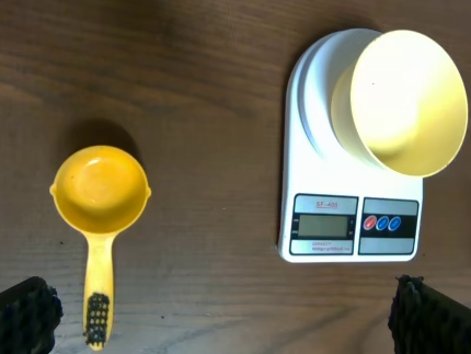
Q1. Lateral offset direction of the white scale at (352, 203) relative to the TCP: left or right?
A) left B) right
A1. B

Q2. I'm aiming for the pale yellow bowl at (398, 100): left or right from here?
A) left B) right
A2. B

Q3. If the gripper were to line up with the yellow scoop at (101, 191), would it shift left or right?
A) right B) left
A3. B

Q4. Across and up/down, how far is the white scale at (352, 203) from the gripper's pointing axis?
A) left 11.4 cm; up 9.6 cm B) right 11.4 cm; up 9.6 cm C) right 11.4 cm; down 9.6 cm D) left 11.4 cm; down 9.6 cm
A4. C

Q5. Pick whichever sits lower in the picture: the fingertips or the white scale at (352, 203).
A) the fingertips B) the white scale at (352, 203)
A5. A

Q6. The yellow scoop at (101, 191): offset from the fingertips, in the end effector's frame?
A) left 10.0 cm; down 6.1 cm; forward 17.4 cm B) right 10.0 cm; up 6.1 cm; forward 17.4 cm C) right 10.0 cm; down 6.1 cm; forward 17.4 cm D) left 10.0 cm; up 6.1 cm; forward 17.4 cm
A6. A

